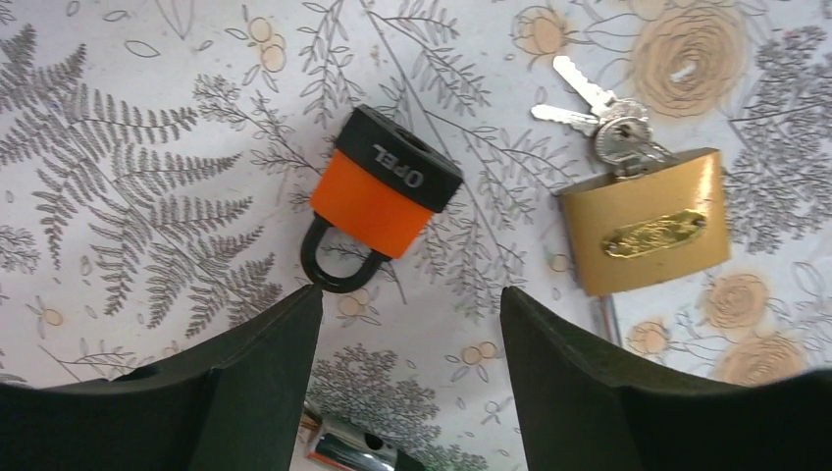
Q1. Which lateral direction should the end effector move to get clear of the key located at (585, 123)?
A1. Left.

Q2. From the camera's view, to reach the orange padlock located at (390, 182), which way must the brass padlock located at (646, 221) travel horizontally?
A2. Left.

Q3. Starting at the brass padlock located at (646, 221) in the picture, would you move down or up to reach the key?
A3. Up.

